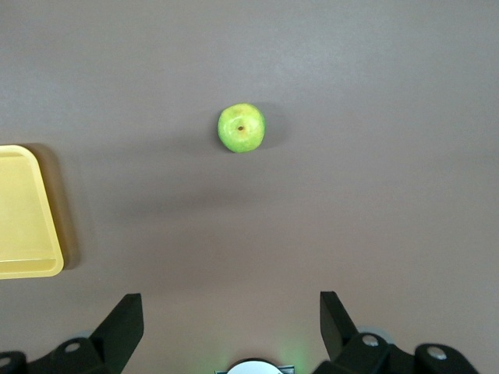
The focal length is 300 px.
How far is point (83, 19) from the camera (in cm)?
48.6
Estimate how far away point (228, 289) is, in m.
0.641
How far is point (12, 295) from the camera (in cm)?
64.7
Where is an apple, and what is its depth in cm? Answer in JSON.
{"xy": [242, 122], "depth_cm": 47.3}
